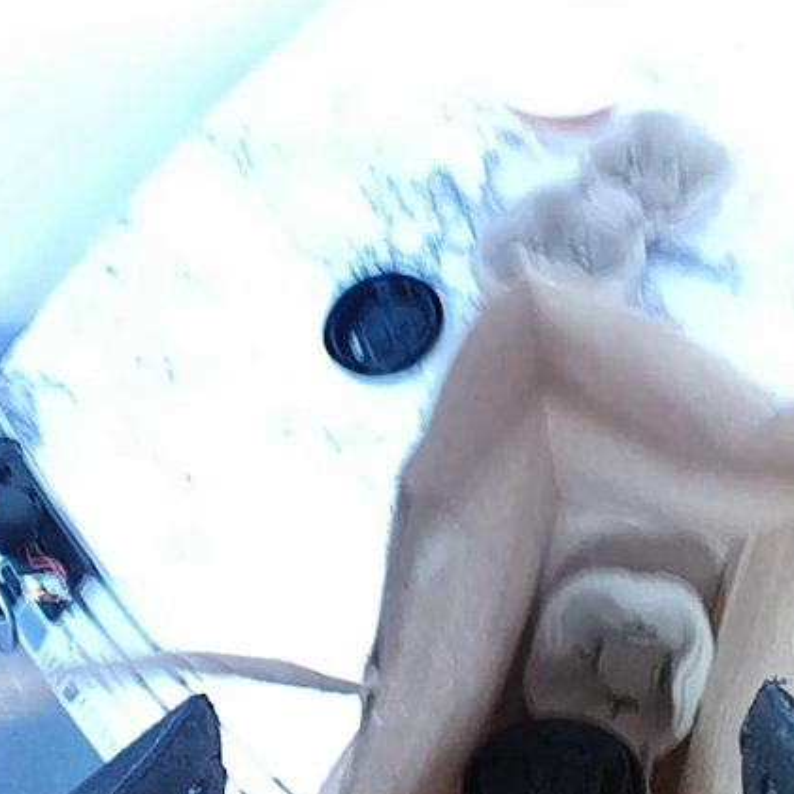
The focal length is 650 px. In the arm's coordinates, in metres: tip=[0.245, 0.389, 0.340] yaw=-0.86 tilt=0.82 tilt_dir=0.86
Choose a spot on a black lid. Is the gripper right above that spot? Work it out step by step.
Black lid: pixel (557, 787)
Where the gripper would land: (555, 664)
Error right in the picture ≈ 0.004 m
Error up in the picture ≈ -0.057 m
Picture right, in the arm's axes = (cos(yaw), sin(yaw)) = (cos(-0.86), sin(-0.86)) = (0.652, -0.758)
Picture up, in the arm's axes = (-sin(yaw), cos(yaw)) = (0.758, 0.652)
Move = error right · picture right + error up · picture up = 0.004 · (0.652, -0.758) + (-0.057) · (0.758, 0.652) = (-0.041, -0.040) m
New position = tip + move = (0.245, 0.389) + (-0.041, -0.040) = (0.204, 0.349) m
Distance to move = √((-0.041)² + (-0.040)²) = 0.057 m
Lined up (within 0.02 m)? 0.057 ≥ 0.02, so no
